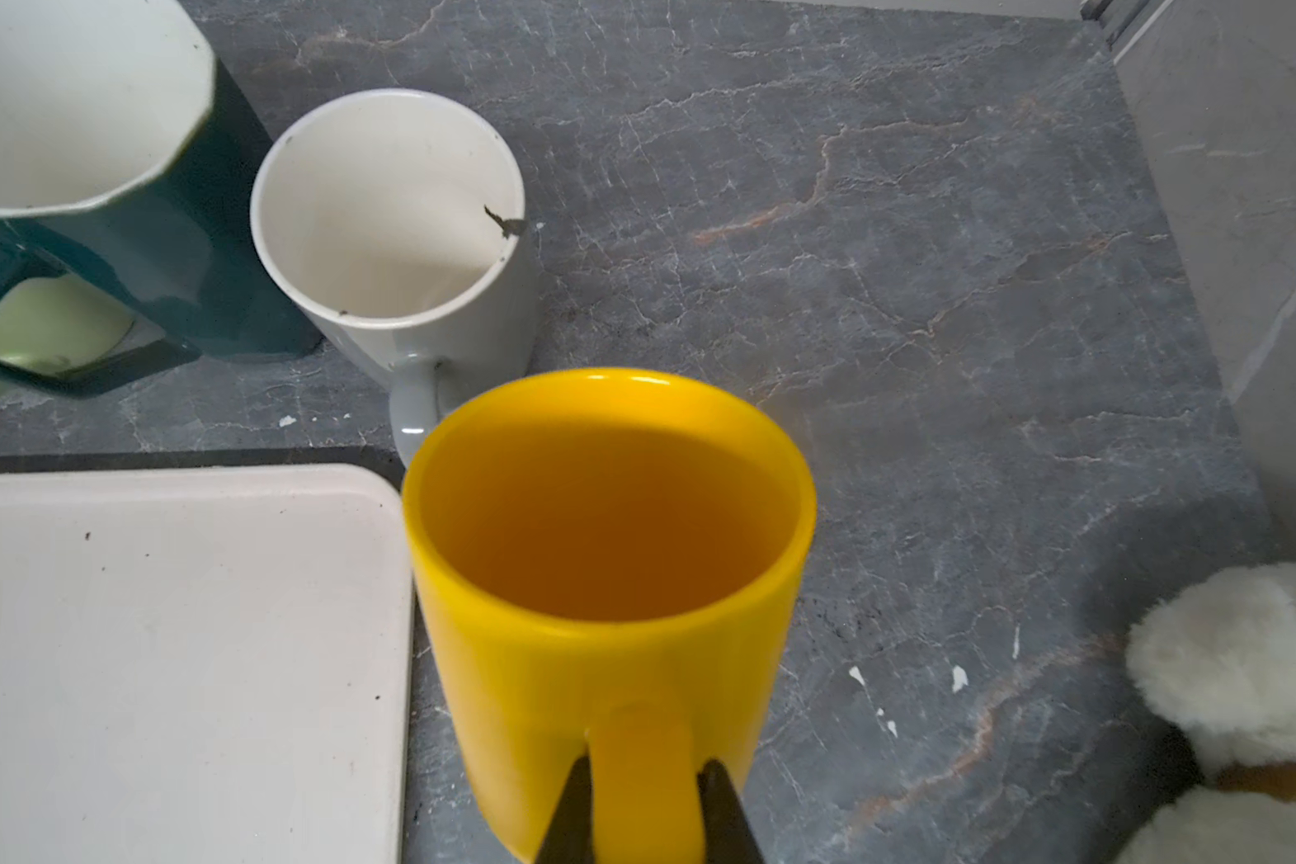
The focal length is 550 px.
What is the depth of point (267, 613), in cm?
22.9
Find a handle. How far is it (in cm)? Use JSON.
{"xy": [642, 744], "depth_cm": 7.0}
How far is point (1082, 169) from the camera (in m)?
0.35
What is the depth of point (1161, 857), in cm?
21.4
